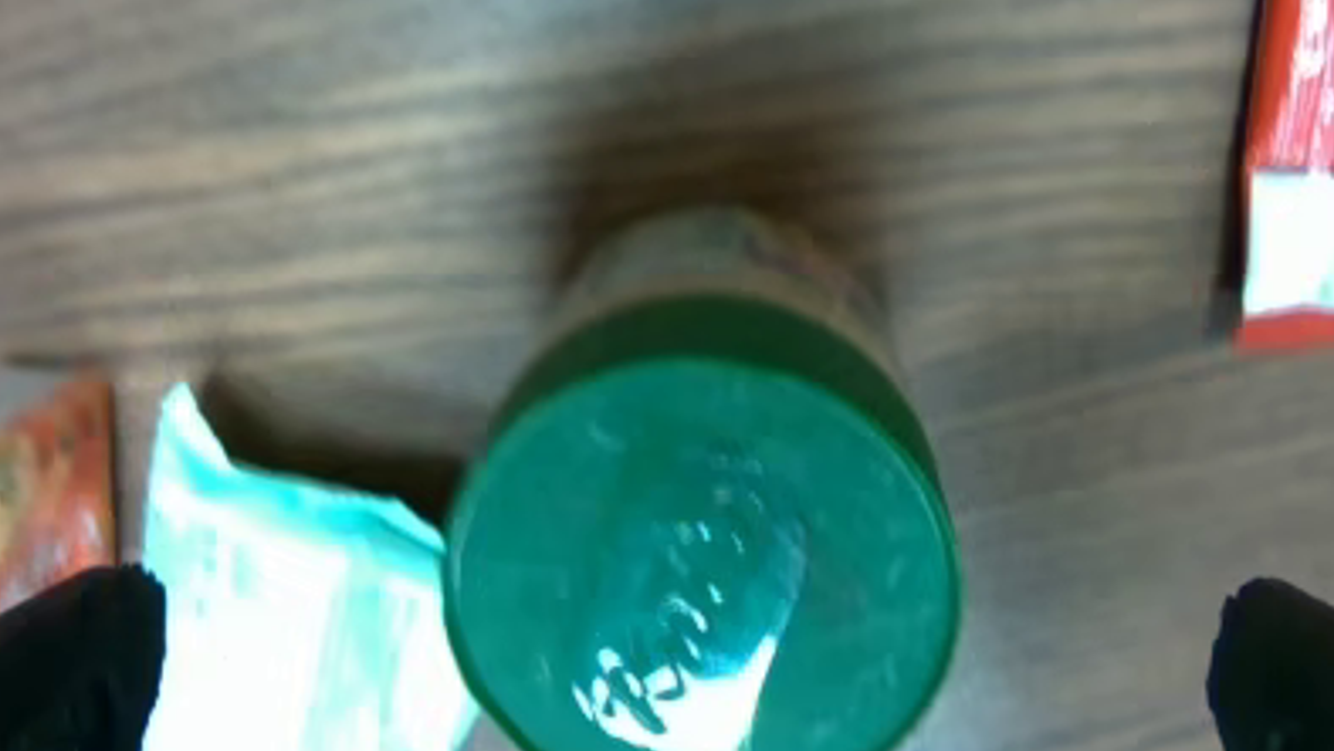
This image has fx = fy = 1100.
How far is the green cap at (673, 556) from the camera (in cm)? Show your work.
Actual size ~ 6.1 cm
Edges: (448, 556), (953, 556)
Apparent size = 953 - 448 = 505 px
Depth = focal length * actual size / apparent size = 1100 * 6.1 / 505 = 13.3 cm
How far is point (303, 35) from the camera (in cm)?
20.6
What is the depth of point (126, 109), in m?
0.211
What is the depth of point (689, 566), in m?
0.129
